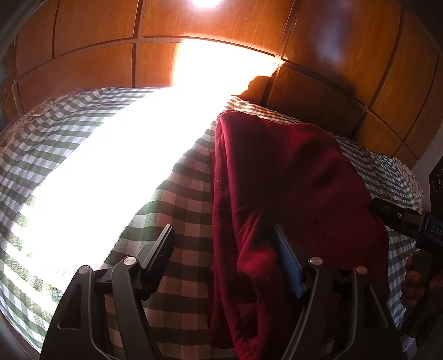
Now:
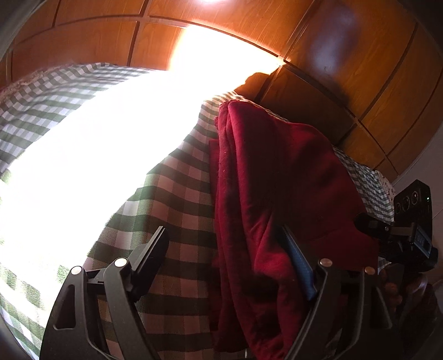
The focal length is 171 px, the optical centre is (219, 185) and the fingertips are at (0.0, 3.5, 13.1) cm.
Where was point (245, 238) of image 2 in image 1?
[235, 241]
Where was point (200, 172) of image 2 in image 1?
[202, 183]
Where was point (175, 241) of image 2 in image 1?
[178, 247]
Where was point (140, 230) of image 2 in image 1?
[147, 240]
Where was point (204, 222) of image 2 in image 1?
[205, 229]
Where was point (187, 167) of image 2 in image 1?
[188, 180]
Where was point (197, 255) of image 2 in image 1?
[197, 260]
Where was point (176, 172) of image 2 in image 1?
[178, 186]
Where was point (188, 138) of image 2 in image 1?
[190, 152]
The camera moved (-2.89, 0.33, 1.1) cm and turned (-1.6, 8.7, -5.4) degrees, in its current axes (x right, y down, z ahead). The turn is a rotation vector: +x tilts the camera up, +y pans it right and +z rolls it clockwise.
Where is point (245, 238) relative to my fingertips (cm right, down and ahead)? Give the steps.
In image 1: (235, 241)
Lens distortion: small
Without the rotation = (235, 241) rotated by (1.6, -8.7, 5.4) degrees = (204, 236)
Disparity in x = 204 − 245 = -41 px
Pixels from centre = 204 − 219 = -15 px
Depth = (focal length × move right − pixels from centre × move ahead) ÷ disparity = (171 × (-2.89) − (-15) × 1.1) ÷ (-41) = (-494.19 − (-16.5)) ÷ (-41) = -477.69 ÷ (-41) = 11.7 cm
Right of the camera ≈ 1.9 cm
Down from the camera ≈ 3.8 cm
Offset = (right, down, depth) − fingertips = (1.9, 3.8, 11.7) − (0.0, 3.5, 13.1) = (1.9, 0.3, -1.4) cm
Is that point where the fingertips would close? yes
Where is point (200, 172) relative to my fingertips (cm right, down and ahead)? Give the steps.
In image 1: (202, 183)
Lens distortion: small
Without the rotation = (202, 183) rotated by (1.6, -8.7, 5.4) degrees = (176, 175)
Disparity in x = 176 − 200 = -24 px
Pixels from centre = 176 − 219 = -43 px
Depth = (focal length × move right − pixels from centre × move ahead) ÷ disparity = (171 × (-2.89) − (-43) × 1.1) ÷ (-24) = (-494.19 − (-47.3)) ÷ (-24) = -446.89 ÷ (-24) = 18.6 cm
Right of the camera = (x − centre x) × depth ÷ focal length = (200 − 219) × 18.6 ÷ 171 = -2.1 cm
Down from the camera = (y − centre y) × depth ÷ focal length = (172 − 185) × 18.6 ÷ 171 = -1.4 cm
Offset = (right, down, depth) − fingertips = (-2.1, -1.4, 18.6) − (0.0, 3.5, 13.1) = (-2.1, -4.9, 5.5) cm
Is that point where the fingertips would close? no
